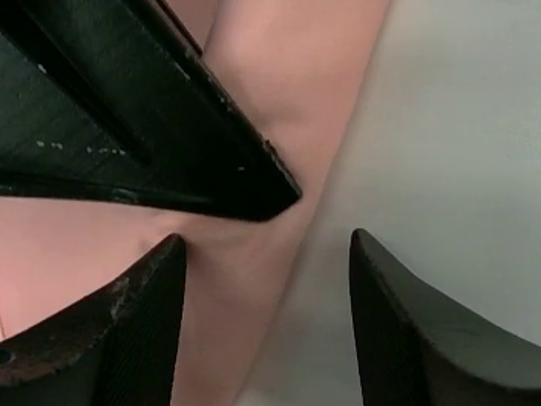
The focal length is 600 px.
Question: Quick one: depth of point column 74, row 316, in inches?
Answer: Around 3.8 inches.

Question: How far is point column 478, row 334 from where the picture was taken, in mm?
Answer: Around 89 millimeters.

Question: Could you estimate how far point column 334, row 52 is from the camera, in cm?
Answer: Around 15.0 centimeters.

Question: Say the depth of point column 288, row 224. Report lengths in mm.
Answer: Around 158 millimeters.

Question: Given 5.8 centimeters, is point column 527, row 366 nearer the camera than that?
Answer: No.

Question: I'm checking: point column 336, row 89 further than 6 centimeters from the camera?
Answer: Yes.

